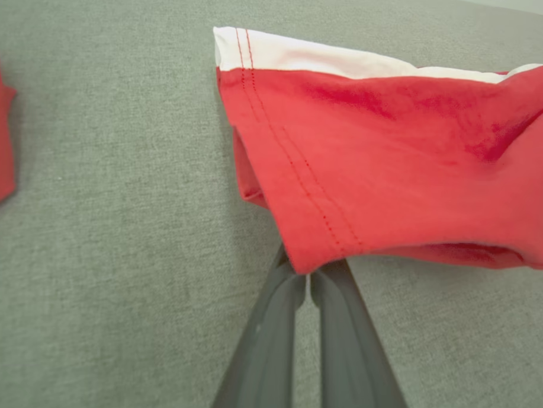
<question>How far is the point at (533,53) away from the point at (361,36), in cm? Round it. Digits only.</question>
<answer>21</answer>
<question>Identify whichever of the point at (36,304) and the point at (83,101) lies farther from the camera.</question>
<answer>point at (83,101)</answer>
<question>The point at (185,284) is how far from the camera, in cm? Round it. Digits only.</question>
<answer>12</answer>
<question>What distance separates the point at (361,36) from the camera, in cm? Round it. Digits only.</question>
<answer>22</answer>
